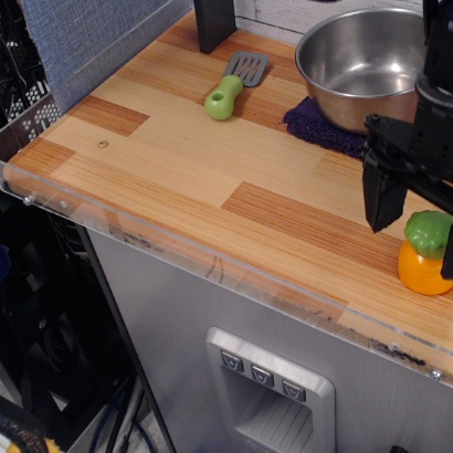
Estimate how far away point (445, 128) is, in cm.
33.1
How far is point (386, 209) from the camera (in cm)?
40.1
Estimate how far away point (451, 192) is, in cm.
36.3
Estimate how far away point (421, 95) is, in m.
0.323
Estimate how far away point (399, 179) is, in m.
0.382
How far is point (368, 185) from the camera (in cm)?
38.9
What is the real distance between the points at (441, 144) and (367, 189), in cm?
6.7
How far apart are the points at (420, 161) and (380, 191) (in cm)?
4.0
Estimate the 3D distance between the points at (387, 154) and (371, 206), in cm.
3.5
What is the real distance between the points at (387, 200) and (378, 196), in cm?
1.2
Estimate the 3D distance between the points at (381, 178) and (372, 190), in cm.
1.2
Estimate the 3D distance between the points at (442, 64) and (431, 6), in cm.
2.8
